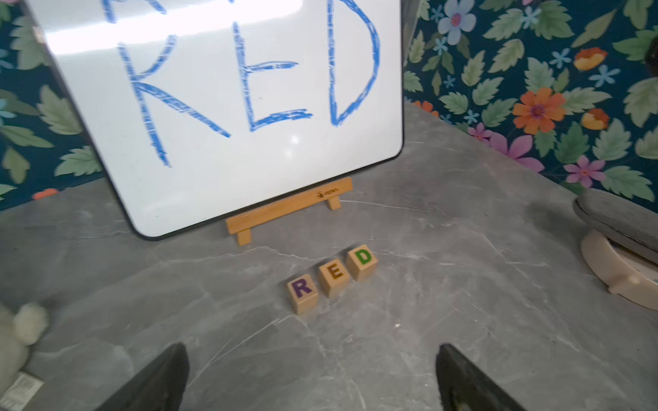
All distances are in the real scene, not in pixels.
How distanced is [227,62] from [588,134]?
648mm

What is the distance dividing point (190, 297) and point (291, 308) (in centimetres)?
12.6

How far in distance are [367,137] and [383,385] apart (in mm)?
325

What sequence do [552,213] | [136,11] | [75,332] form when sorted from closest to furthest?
[136,11] < [75,332] < [552,213]

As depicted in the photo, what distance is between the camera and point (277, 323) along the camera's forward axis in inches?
11.69

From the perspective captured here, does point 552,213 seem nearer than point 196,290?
No

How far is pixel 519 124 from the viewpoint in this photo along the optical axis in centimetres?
58.5

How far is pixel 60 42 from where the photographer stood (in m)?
0.218

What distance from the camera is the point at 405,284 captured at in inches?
13.74

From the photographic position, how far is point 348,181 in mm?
405

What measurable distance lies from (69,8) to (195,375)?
343mm

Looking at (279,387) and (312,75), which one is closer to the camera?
(279,387)

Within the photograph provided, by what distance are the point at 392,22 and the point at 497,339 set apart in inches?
16.64

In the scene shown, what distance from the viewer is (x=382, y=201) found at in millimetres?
452

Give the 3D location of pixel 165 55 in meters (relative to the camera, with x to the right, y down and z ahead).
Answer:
(-0.170, -0.145, 0.260)

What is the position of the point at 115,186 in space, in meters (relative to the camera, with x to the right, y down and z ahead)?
(-0.232, -0.019, 0.265)

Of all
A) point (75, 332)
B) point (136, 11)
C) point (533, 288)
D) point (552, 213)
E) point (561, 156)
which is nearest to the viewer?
point (136, 11)

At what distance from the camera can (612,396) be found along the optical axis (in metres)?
0.288

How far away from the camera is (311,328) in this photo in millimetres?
298

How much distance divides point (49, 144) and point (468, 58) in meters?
0.830

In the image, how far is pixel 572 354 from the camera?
313mm

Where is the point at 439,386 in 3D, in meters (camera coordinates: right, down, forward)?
(0.041, 0.063, 0.094)

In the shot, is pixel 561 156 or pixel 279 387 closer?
pixel 279 387
